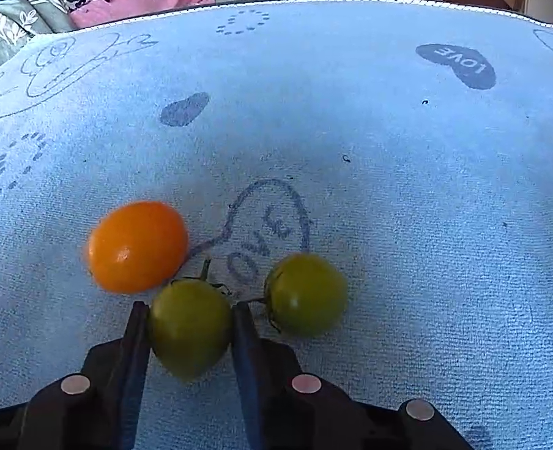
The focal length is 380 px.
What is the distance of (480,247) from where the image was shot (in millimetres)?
155

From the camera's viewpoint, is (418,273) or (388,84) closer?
(418,273)

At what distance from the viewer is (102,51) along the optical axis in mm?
324

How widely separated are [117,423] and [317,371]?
0.080m

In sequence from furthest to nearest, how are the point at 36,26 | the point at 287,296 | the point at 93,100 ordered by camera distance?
the point at 36,26, the point at 93,100, the point at 287,296

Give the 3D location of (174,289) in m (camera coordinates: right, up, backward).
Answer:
(-0.032, -0.021, -0.116)

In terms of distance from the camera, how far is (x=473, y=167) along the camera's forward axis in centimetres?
18.4

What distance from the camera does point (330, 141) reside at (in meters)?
0.206

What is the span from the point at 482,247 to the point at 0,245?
0.252 meters

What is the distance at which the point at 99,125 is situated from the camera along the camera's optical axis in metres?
0.236

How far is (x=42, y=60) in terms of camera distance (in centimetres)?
34.8

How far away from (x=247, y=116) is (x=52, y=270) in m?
0.145

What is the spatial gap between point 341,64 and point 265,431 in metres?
0.254

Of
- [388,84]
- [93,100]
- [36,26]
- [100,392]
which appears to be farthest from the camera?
[36,26]

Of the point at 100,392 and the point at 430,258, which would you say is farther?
the point at 430,258

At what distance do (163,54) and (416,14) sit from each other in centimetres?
26.0

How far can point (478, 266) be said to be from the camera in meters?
0.149

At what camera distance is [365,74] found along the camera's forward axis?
9.84 inches

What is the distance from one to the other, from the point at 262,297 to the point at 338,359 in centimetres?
4.0

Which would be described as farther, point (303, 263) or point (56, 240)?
point (56, 240)

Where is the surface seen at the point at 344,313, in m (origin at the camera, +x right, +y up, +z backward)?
(0.028, -0.034, -0.143)

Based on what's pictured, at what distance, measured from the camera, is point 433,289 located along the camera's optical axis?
5.72 inches

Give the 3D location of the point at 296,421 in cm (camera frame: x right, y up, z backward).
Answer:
(0.6, -4.3, -7.5)
